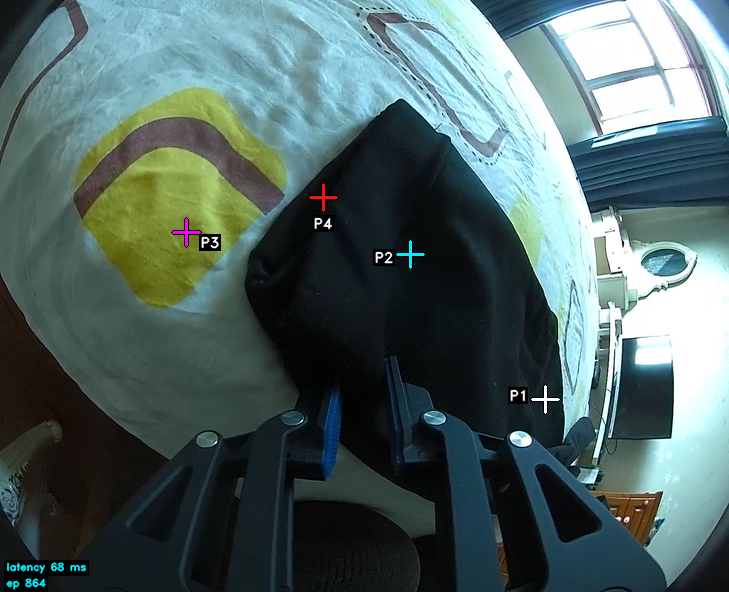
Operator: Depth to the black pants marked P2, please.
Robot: approx. 13 centimeters
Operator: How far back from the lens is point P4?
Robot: approx. 11 centimeters
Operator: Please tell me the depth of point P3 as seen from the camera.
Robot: approx. 8 centimeters
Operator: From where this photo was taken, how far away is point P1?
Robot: approx. 27 centimeters
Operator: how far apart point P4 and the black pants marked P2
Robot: approx. 5 centimeters
